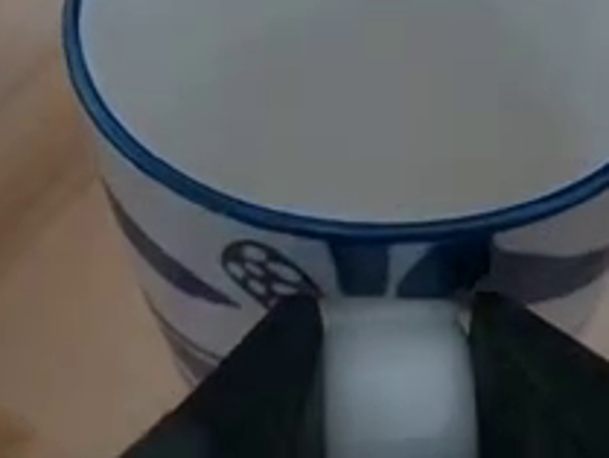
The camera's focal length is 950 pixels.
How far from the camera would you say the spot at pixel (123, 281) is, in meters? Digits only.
0.302
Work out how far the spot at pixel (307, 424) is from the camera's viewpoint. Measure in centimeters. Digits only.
7.8
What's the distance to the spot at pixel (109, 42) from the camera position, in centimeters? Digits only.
12.5
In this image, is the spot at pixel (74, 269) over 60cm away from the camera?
No
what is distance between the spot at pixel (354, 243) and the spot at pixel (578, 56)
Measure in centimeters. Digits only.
5.2
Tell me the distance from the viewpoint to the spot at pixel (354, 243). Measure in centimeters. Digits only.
10.5
